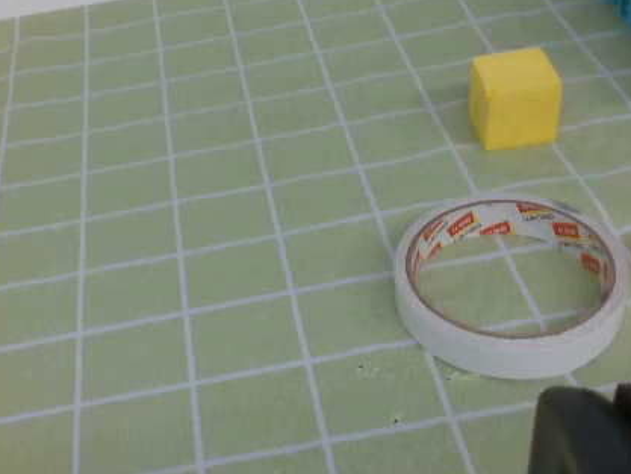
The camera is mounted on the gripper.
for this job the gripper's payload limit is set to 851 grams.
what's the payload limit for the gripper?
851 grams

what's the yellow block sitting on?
a green surface with a white grid

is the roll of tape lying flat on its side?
yes, it's lying flat

Which one's nearer, the desk near (191, 302) or the tape roll near (507, 338)?
the tape roll

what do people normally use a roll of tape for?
sticking things together

